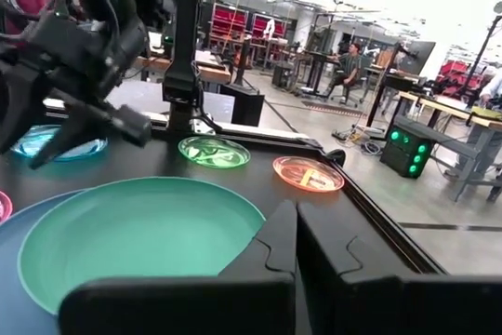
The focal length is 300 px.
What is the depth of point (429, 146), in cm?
338.7
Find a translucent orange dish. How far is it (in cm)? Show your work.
Position in the image: (304, 172)
Endpoints: (273, 166), (343, 183)
Apparent span = sqrt((343 - 273)^2 + (183 - 166)^2) = 72 px
Real span: about 15.0 cm
Depth = focal length * real span / apparent span = 300 * 15.0 / 72 = 62.5 cm
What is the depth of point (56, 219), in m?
0.320
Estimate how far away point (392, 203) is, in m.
2.720
